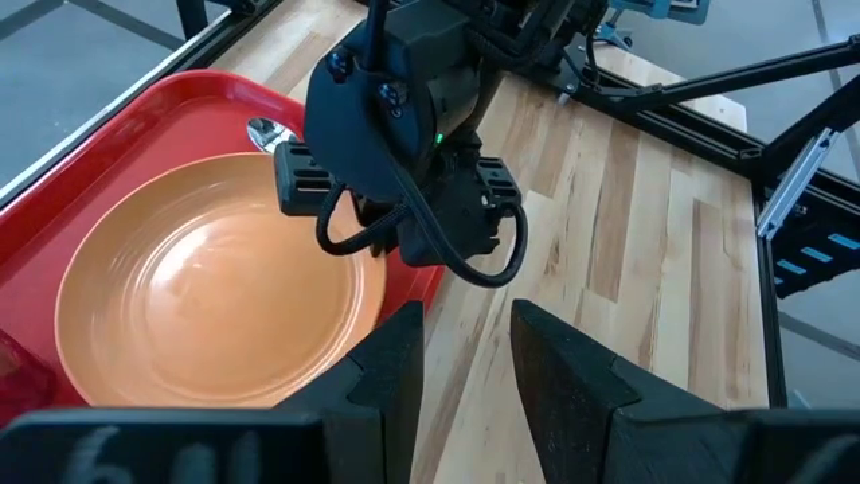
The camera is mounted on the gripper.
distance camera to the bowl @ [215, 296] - 35 cm.
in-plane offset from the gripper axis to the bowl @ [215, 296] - Left 19 cm, down 10 cm.
